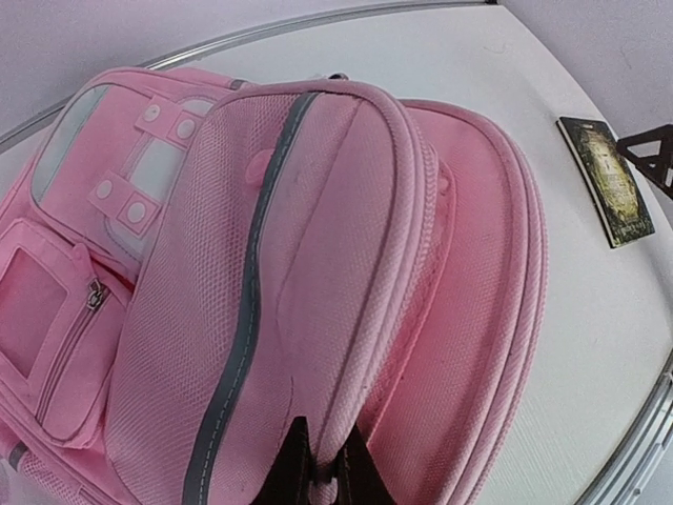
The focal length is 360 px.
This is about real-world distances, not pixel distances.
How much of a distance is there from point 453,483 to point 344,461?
3.3 cm

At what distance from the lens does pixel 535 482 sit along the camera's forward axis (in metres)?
0.28

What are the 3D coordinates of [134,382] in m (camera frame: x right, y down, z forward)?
(-0.102, 0.072, 0.161)

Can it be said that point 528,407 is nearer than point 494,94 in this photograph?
Yes

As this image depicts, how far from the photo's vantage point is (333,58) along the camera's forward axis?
418mm

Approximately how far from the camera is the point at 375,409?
0.303 feet

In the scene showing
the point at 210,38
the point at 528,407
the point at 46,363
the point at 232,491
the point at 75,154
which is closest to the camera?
the point at 232,491

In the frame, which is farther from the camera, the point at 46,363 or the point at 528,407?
the point at 528,407

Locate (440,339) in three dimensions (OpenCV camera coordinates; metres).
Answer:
(0.031, 0.026, 0.093)

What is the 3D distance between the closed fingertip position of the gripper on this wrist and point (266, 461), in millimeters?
38

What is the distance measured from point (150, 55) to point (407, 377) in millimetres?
473

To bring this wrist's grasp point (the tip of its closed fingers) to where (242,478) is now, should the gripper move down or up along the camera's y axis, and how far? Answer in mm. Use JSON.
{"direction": "down", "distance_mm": 36}

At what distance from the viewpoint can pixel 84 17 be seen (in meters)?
0.28

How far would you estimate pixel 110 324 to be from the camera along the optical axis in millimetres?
194

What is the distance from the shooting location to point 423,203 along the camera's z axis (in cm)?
9.2

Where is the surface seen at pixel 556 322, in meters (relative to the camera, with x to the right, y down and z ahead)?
(0.263, 0.088, 0.348)

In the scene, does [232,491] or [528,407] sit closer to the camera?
[232,491]

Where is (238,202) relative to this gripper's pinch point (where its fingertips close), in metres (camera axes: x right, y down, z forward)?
(-0.040, -0.071, 0.063)

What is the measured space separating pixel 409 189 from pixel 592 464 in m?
0.46

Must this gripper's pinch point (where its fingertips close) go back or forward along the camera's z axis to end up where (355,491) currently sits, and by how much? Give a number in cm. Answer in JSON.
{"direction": "back", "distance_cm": 3.5}

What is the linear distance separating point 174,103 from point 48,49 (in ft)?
0.79

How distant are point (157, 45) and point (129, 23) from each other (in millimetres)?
56

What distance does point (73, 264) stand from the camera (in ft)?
0.67

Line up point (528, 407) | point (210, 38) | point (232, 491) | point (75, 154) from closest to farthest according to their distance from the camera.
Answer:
point (232, 491), point (75, 154), point (528, 407), point (210, 38)

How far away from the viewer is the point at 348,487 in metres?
0.06

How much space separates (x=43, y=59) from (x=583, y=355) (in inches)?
28.48

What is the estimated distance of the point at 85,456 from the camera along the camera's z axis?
0.16 metres
